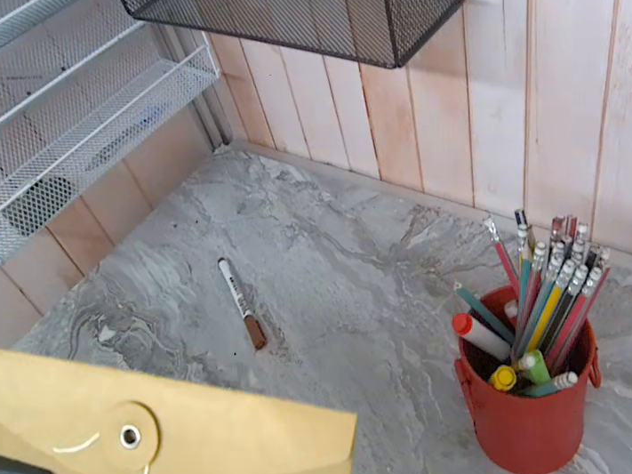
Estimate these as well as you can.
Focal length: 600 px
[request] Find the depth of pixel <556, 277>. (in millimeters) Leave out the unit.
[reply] 380
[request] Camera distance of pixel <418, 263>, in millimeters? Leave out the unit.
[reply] 656
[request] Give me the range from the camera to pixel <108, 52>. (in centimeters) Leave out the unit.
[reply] 71.6
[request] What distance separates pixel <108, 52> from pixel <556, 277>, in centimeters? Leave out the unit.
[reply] 56.0
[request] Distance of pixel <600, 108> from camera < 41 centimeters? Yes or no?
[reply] No
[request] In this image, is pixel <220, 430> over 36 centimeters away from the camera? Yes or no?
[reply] No
